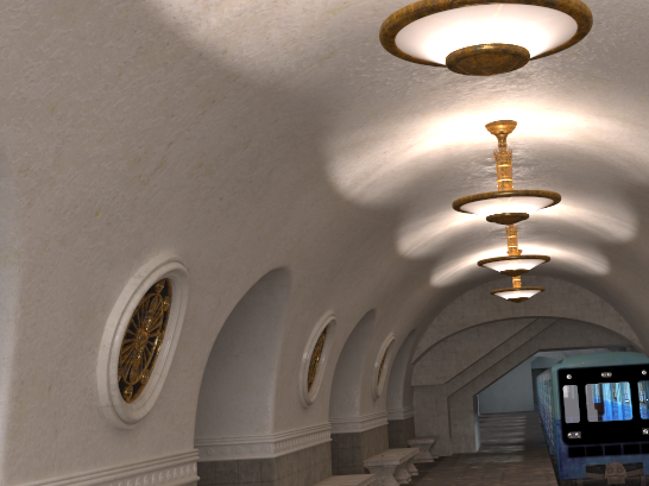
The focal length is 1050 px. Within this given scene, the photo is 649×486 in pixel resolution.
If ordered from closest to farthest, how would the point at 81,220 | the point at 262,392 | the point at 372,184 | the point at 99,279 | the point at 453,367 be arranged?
the point at 81,220 → the point at 99,279 → the point at 372,184 → the point at 262,392 → the point at 453,367

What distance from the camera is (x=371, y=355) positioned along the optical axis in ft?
58.8

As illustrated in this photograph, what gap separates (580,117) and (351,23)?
11.5ft

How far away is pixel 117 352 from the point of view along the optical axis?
6.91 m

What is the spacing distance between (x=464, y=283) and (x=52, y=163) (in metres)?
17.2

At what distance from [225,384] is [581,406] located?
1077 cm

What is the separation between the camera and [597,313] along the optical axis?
76.3 ft

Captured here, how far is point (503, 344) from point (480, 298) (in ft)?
6.45

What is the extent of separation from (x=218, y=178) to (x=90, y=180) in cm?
164

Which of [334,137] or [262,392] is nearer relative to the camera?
[334,137]

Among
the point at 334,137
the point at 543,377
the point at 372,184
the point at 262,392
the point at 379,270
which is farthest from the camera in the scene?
the point at 543,377

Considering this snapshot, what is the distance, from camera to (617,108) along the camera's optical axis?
8.70 metres

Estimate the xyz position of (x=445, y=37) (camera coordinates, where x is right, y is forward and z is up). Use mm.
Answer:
(545, 4714, 930)

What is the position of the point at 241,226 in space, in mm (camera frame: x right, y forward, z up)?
(-651, 8505, 135)

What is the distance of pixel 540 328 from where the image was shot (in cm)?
2506

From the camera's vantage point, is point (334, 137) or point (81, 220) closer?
point (81, 220)

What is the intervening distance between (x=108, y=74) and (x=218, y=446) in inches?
279

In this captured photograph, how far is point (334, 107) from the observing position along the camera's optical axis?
781 cm

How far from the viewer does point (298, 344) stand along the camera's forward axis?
12340 mm

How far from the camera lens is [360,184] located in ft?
33.5

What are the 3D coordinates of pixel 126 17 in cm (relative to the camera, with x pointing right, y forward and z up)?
(-92, 501, 106)

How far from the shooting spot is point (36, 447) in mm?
6163

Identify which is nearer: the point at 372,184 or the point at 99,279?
the point at 99,279
